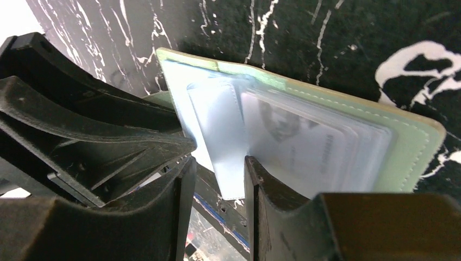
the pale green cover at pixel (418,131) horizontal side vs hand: right
